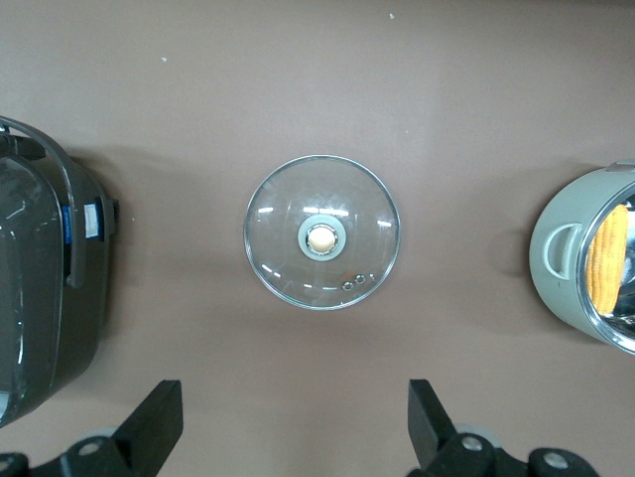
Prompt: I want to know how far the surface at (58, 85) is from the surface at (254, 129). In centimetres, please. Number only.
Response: 30.6

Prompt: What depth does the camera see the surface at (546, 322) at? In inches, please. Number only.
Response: 23.8

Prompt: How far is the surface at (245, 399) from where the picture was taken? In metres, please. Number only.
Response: 0.638

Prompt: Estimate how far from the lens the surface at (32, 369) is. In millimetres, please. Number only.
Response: 456

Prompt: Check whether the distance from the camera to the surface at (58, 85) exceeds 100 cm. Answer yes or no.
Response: No

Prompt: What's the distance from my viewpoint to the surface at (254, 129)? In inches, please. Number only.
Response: 22.8

